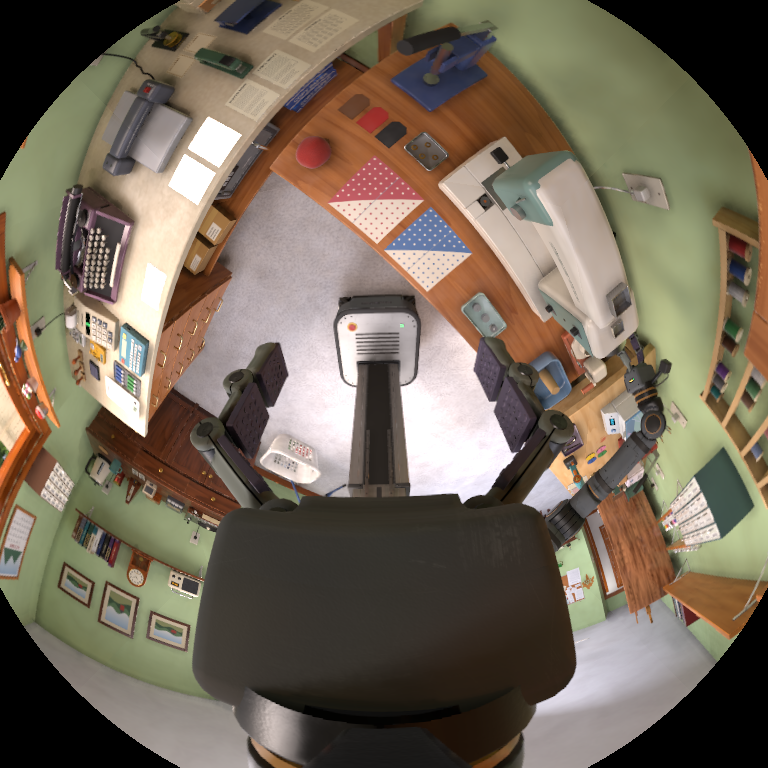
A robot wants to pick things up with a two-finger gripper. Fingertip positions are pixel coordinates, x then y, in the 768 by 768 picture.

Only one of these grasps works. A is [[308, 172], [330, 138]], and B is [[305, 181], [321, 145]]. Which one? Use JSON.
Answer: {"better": "A", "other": "finger_hits_object"}

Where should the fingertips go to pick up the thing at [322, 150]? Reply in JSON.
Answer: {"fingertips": [[301, 169], [329, 137]]}

